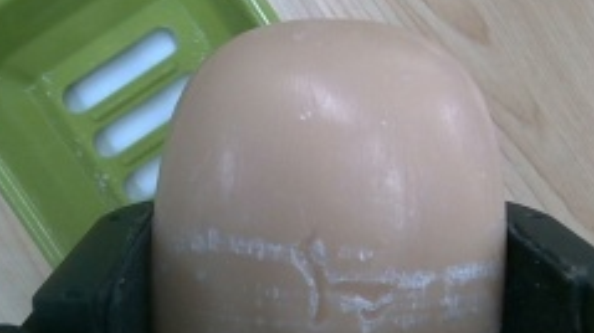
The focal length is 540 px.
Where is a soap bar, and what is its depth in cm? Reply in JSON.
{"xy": [329, 229], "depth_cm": 7.0}
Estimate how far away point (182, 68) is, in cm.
17.5
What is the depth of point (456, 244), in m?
0.074
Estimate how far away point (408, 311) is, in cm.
7.2
